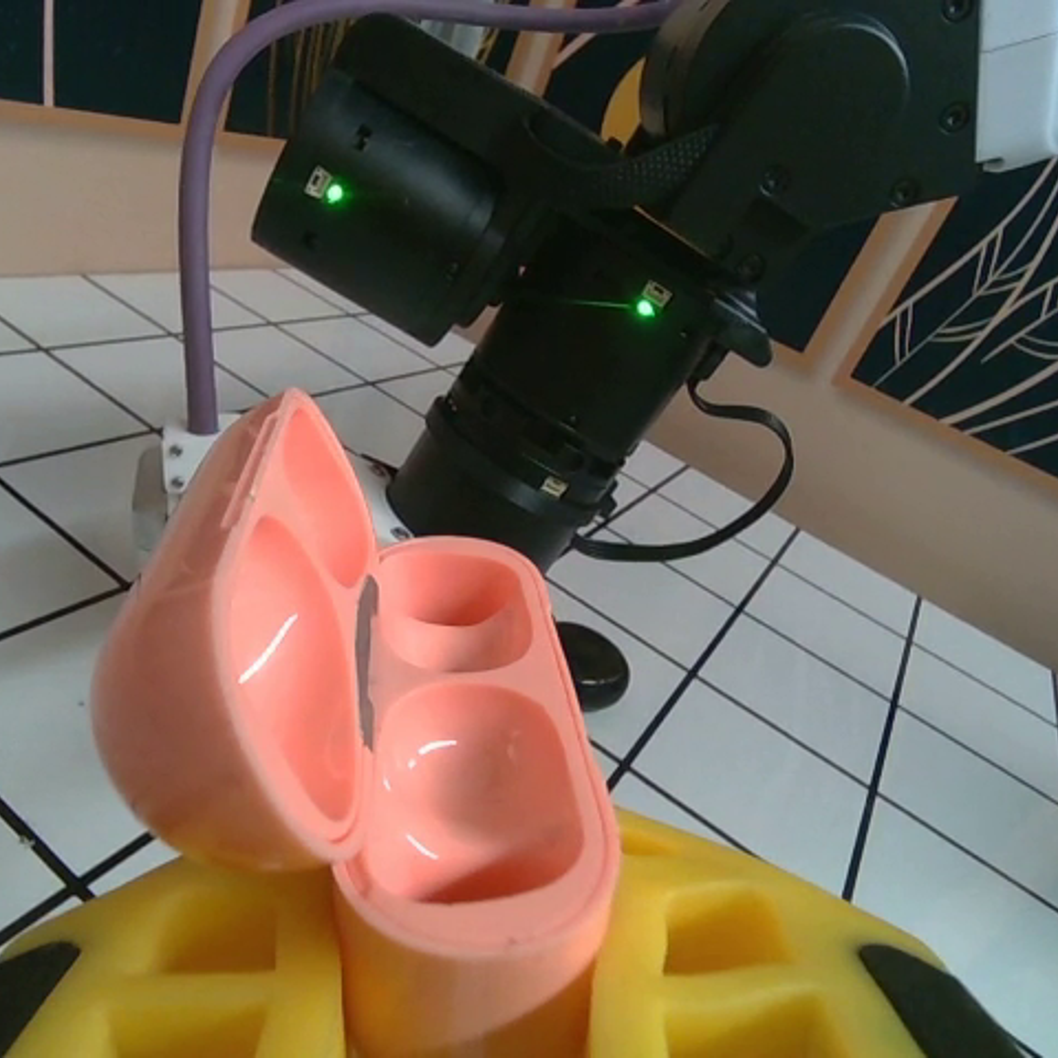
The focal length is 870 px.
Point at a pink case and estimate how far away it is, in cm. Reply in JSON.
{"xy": [435, 776], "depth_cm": 7.4}
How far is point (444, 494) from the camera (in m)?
0.253
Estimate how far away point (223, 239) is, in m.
0.723
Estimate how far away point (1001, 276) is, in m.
0.637
